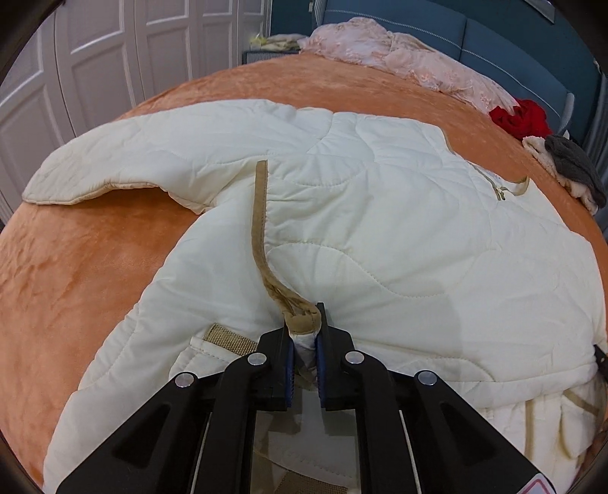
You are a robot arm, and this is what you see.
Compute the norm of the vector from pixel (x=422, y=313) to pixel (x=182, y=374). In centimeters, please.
Straight line: 11.1 centimeters.
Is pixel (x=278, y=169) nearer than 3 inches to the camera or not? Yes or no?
No
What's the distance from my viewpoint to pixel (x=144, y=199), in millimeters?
It's 164 millimeters away.
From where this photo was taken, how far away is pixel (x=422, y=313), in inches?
The camera is 4.3 inches from pixel (x=422, y=313).
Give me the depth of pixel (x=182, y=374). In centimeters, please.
Its depth is about 6.4 centimeters.
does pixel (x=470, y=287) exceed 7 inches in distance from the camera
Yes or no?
No
